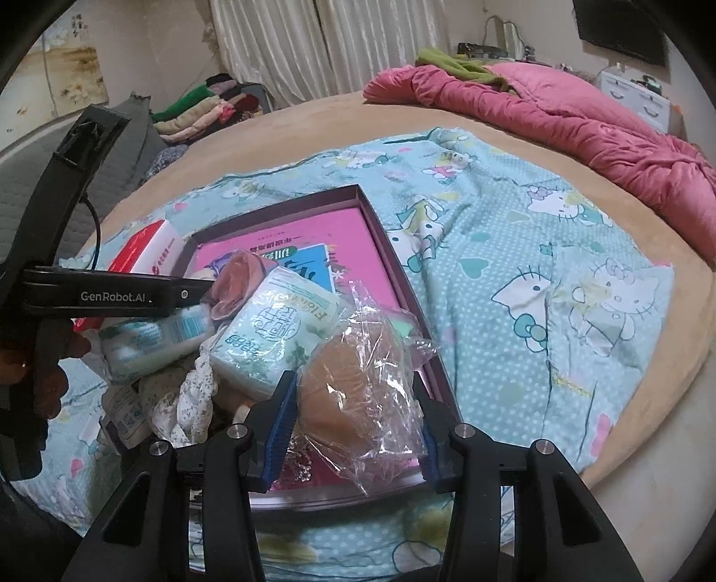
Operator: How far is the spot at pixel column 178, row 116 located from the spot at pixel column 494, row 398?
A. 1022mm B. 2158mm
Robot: B
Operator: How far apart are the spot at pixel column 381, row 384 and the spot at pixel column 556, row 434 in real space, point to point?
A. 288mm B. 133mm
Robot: B
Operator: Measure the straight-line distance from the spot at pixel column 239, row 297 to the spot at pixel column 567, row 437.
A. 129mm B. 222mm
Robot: B
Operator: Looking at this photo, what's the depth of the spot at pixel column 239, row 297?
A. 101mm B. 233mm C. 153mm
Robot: C
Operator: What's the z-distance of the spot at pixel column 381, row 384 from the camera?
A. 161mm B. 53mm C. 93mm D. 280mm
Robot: C
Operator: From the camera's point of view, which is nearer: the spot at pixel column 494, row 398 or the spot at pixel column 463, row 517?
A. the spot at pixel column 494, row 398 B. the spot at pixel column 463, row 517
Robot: B
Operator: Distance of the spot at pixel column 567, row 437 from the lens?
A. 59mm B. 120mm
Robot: B
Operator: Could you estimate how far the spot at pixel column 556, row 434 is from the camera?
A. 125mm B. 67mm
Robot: A
